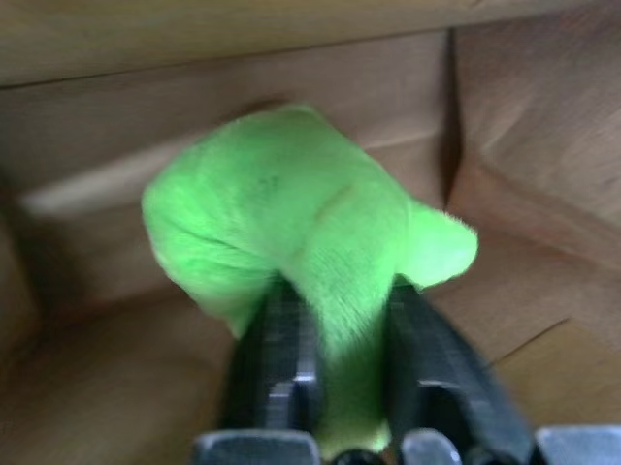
Looking through the camera, the green plush toy near column 290, row 207 is about 0.080m away.
The estimated depth of the point at column 422, row 302 from the camera is 0.073m.
The depth of the point at column 368, row 373 is 0.072m.
Looking at the point at column 323, row 375 and the point at column 235, row 198, the camera sits closer to the point at column 323, row 375.
The Euclidean distance from the point at column 429, row 213 to the green plush toy near column 290, row 207 measures 0.046m.
